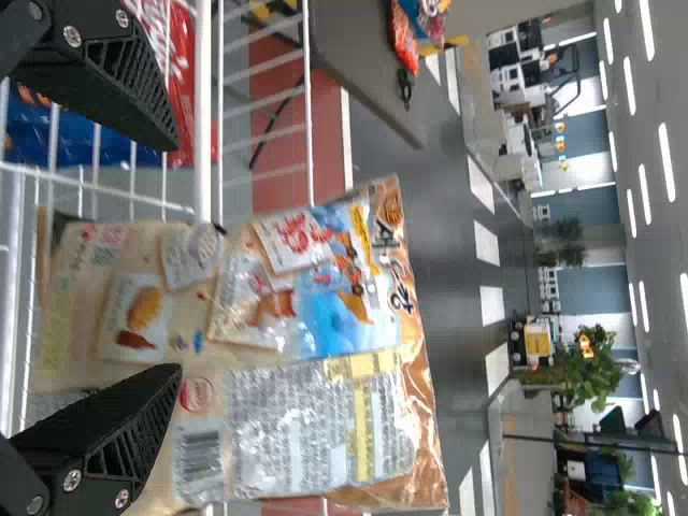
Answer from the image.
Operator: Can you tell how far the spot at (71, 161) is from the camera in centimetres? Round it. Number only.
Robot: 29
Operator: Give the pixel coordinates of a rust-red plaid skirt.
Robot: Rust-red plaid skirt not visible
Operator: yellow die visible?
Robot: No
